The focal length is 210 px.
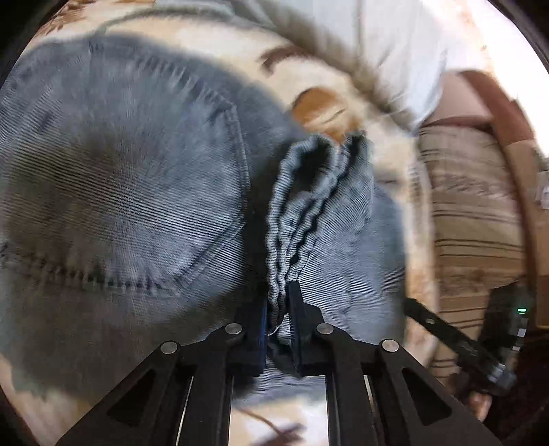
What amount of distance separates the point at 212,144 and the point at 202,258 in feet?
0.21

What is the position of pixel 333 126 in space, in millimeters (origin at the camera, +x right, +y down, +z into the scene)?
(59, -113, 196)

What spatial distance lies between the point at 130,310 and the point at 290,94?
21.2 cm

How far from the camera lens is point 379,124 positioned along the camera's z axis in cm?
27.7

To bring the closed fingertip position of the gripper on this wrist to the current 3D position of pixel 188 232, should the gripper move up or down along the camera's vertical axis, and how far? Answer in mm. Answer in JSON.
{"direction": "up", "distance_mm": 36}

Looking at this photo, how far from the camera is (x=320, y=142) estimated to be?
0.391 feet

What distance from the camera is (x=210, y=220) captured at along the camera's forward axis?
102mm

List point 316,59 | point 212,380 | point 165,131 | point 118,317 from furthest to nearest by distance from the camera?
point 316,59
point 165,131
point 118,317
point 212,380

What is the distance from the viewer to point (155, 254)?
9.0 cm

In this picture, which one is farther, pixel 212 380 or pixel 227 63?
pixel 227 63

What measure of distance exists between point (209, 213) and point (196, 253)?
2.1cm

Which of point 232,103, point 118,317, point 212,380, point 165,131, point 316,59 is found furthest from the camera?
point 316,59

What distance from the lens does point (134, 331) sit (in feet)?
0.25

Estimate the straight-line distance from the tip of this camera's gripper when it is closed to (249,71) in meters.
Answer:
0.18

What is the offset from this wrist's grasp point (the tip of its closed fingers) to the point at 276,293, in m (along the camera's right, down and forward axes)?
(0.000, -0.005, -0.027)

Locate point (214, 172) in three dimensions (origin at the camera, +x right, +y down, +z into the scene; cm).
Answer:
(-3.3, -3.2, 10.6)

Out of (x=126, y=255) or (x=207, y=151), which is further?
(x=207, y=151)

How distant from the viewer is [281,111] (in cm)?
14.2

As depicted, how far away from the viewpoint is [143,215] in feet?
0.29

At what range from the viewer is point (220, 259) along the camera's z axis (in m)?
0.10

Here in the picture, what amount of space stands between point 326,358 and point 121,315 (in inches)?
3.63

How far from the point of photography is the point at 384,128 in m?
0.29

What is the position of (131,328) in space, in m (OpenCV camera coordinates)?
(-0.069, 0.045, 0.077)

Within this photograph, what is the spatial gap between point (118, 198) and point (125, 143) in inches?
1.15

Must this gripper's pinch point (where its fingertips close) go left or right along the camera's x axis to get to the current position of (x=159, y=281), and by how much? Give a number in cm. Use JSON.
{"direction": "left", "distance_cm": 5.6}

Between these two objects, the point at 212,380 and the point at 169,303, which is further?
the point at 169,303

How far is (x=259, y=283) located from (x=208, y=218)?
43 mm
